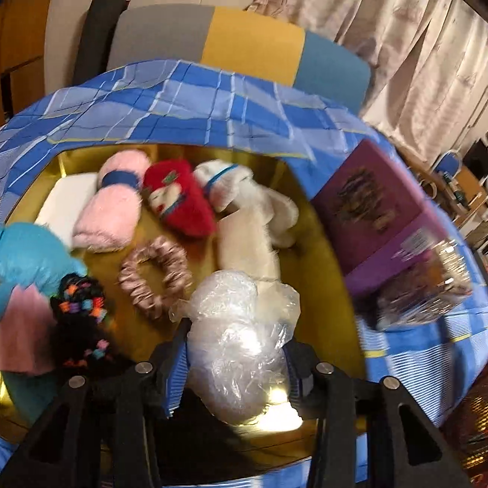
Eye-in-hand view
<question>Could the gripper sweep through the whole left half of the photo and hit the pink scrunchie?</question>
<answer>Yes</answer>
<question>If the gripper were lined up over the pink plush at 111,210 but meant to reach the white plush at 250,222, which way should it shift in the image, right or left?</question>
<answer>Right</answer>
